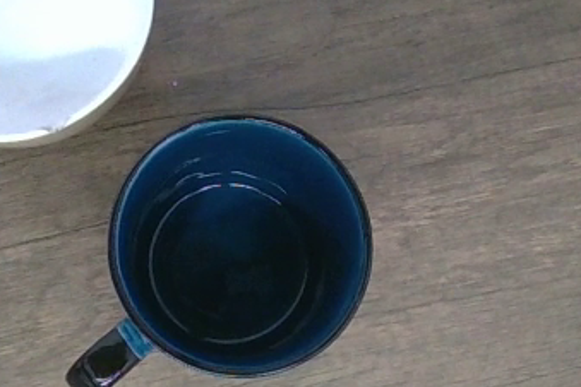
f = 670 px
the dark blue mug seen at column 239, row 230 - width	9 centimetres
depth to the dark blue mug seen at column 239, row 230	30 centimetres
